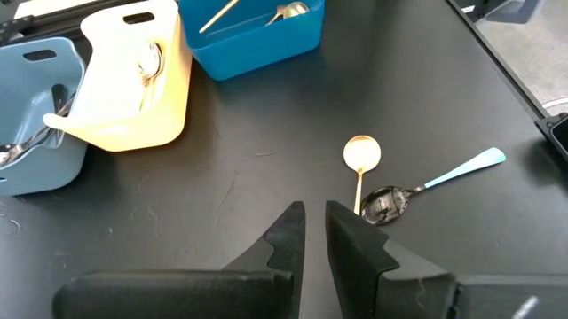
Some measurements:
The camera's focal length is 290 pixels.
How far ahead, along the approach direction, is the silver spoon near 385,203 from the gripper fingers in metres? 0.169 m
tool tip to the teal handle, distance please
[metres] 0.282 m
For the gold spoon near 361,151, what's the left/right correction for the gripper in metres? Right: 0.073 m
How far do the fingertips need to slide left or right to match up with the silver spoon near 385,203 in metres? Right: 0.092 m
